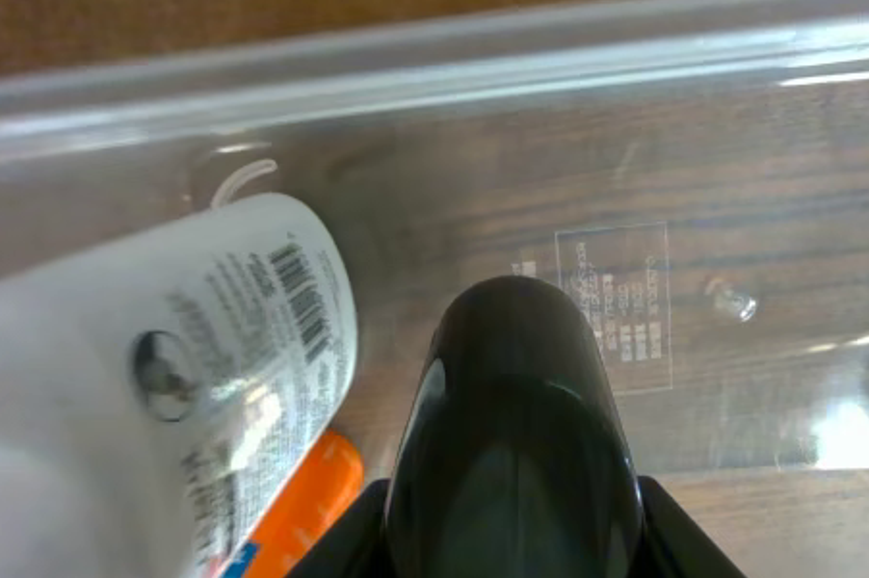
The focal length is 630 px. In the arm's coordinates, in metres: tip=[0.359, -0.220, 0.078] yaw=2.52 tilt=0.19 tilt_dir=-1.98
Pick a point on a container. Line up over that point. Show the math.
Container: pixel (802, 166)
Going straight down, the gripper lands at: (530, 329)
Error right in the image ~ 0.069 m
Error up in the image ~ 0.046 m
Image right, in the arm's axes = (cos(yaw), sin(yaw)) = (cos(2.52), sin(2.52)) = (-0.813, 0.582)
Image up, in the arm's axes = (-sin(yaw), cos(yaw)) = (-0.582, -0.813)
Move = error right * image right + error up * image up = 0.069 * (-0.813, 0.582) + 0.046 * (-0.582, -0.813) = (-0.083, 0.003) m
Goal = tip + move = (0.359, -0.220) + (-0.083, 0.003) = (0.276, -0.217) m
Distance to move = sqrt((-0.083)**2 + 0.003**2) = 0.083 m
Already lined up (within 0.02 m)? 0.083 >= 0.02, so no
